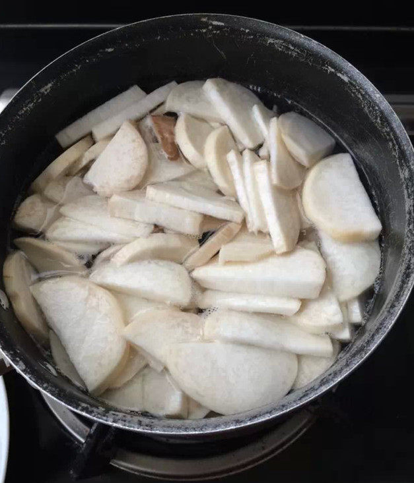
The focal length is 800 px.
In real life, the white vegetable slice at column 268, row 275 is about 7.4 cm long.
